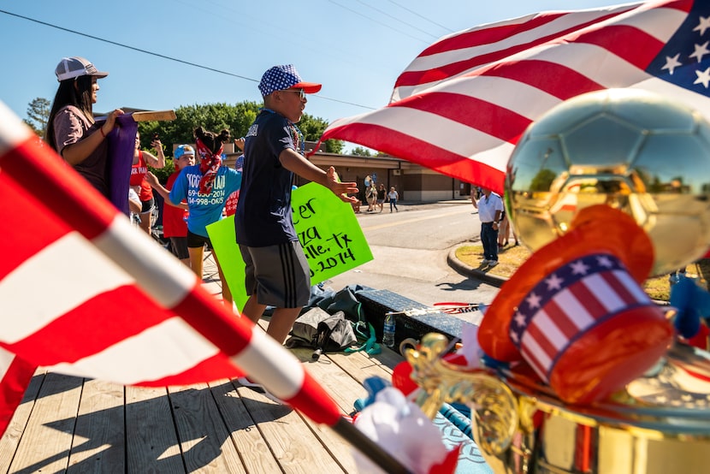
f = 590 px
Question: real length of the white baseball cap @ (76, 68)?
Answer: 0.23 meters

